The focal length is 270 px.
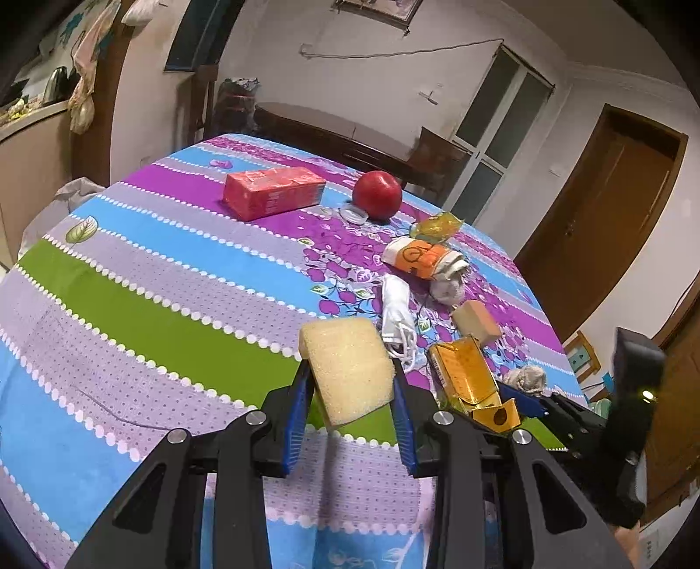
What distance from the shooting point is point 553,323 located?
61.22 inches

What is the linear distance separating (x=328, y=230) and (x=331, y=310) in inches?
5.32

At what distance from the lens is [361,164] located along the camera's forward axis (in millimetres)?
1008

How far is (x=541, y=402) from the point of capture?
175 millimetres

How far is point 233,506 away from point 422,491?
0.473 feet

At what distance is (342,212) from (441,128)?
2.053 meters

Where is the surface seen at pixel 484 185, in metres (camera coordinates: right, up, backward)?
(1.255, 1.050, -2.120)

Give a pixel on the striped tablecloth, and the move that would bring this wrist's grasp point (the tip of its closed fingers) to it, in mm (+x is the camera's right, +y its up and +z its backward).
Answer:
(153,306), offset (-142, 29, -26)

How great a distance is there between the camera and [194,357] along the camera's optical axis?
14.7cm

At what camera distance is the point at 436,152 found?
1774 mm

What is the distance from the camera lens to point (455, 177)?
6.949 ft

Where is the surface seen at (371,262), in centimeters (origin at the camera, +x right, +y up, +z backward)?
(2.4, 4.1, -30.8)

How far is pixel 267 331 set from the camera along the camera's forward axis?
186 mm

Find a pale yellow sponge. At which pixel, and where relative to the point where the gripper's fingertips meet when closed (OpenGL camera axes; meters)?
[348,368], offset (0.000, 0.007, 0.028)

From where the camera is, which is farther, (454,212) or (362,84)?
(454,212)

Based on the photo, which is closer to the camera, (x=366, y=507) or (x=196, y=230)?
(x=366, y=507)

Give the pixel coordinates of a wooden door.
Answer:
(613,210)

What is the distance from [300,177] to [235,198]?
0.096 m

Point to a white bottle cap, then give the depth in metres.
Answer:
(353, 214), 0.384 metres

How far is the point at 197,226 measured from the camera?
23.4cm
